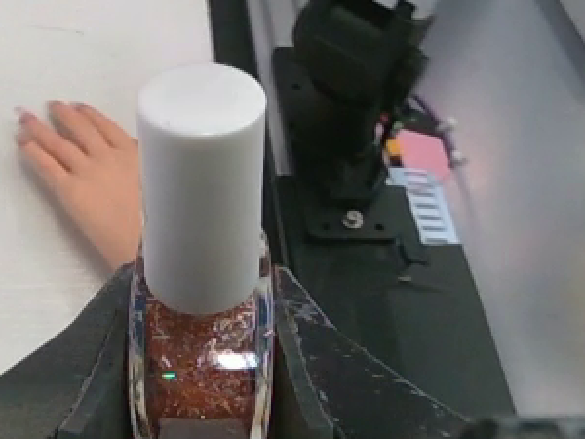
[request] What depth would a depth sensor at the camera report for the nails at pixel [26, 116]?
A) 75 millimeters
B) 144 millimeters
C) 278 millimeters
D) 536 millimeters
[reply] D) 536 millimeters
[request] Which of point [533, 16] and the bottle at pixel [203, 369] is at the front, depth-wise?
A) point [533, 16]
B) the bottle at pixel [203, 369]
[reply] B) the bottle at pixel [203, 369]
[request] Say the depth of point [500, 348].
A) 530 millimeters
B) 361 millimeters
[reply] A) 530 millimeters
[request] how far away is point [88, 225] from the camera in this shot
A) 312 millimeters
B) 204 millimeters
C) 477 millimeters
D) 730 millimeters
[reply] C) 477 millimeters
